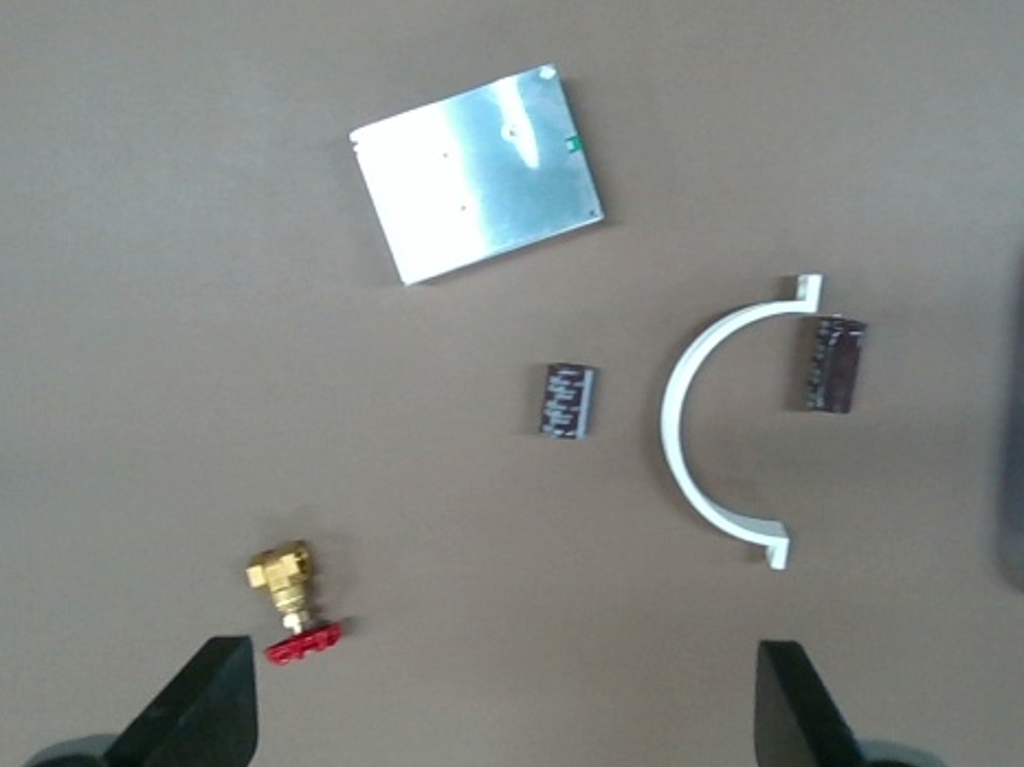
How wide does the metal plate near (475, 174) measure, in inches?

5.1 in

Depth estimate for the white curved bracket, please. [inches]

22.6 in

